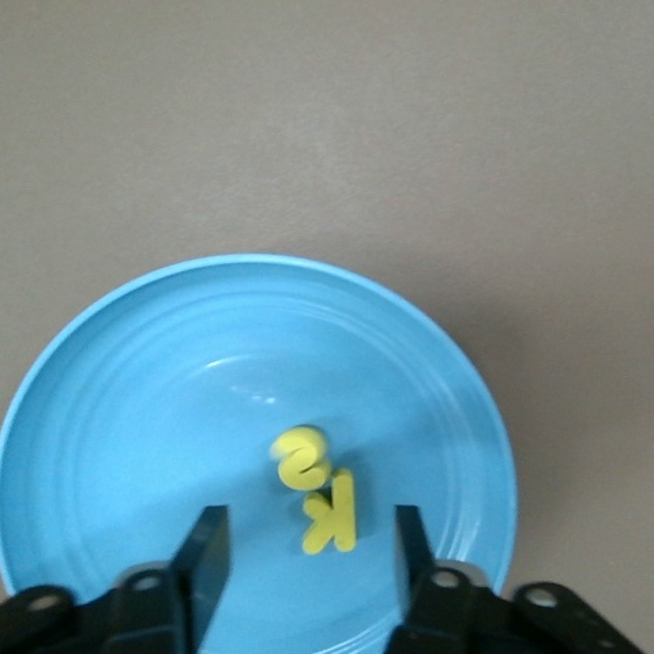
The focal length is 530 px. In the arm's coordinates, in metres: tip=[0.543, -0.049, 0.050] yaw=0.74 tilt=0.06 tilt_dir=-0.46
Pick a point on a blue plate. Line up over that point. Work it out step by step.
Blue plate: pixel (146, 416)
Where the gripper would land: (315, 471)
Gap right in the image ≈ -0.067 m
Gap up in the image ≈ 0.023 m
Image right, in the arm's axes = (cos(yaw), sin(yaw)) = (cos(0.74), sin(0.74)) = (0.738, 0.674)
Image up, in the arm's axes = (-sin(yaw), cos(yaw)) = (-0.674, 0.738)
Move = gap right · image right + gap up · image up = -0.067 · (0.738, 0.674) + 0.023 · (-0.674, 0.738) = (-0.065, -0.028) m
New position = tip + move = (0.543, -0.049) + (-0.065, -0.028) = (0.478, -0.077) m
Length of the move = √((-0.065)² + (-0.028)²) = 0.071 m
Lined up before moving (within 0.02 m)? 0.071 ≥ 0.02, so no
